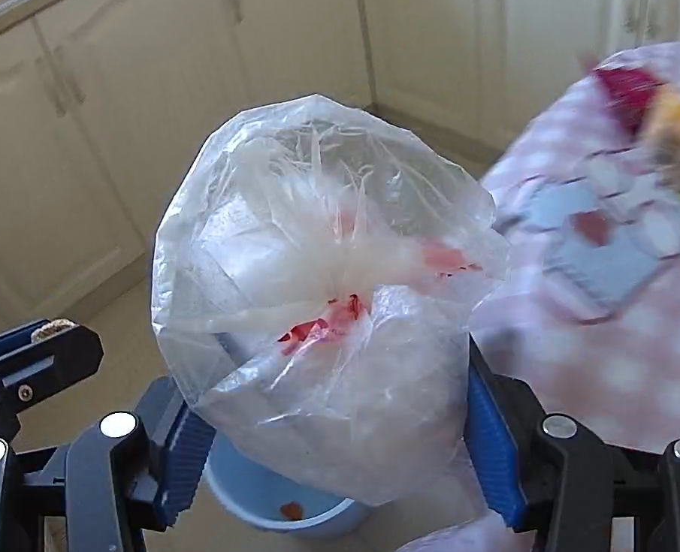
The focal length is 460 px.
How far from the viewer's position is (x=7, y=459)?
0.07 meters

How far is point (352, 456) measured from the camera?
0.10 meters

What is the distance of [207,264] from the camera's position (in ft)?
0.36

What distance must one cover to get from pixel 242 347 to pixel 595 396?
0.367ft

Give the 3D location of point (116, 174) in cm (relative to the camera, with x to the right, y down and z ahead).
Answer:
(-53.4, -23.1, 99.8)

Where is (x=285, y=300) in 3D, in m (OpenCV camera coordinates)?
(-0.013, 0.006, 0.109)

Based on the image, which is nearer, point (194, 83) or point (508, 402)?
point (508, 402)

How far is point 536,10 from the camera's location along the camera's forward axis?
84.5 cm

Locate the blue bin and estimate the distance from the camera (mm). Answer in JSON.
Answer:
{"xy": [293, 509], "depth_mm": 771}

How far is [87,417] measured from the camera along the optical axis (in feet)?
3.14

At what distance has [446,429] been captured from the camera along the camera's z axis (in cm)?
10.2

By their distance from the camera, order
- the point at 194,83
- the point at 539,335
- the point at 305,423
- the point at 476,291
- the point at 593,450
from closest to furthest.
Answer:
the point at 593,450 < the point at 305,423 < the point at 476,291 < the point at 539,335 < the point at 194,83

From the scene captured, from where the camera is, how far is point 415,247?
12.7cm

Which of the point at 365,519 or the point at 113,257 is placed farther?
the point at 113,257

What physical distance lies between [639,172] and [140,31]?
100.1 centimetres

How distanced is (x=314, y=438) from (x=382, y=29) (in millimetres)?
1380

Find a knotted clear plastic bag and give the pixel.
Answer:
(330,288)

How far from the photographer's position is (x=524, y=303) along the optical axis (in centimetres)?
17.1

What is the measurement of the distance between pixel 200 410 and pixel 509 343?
121mm
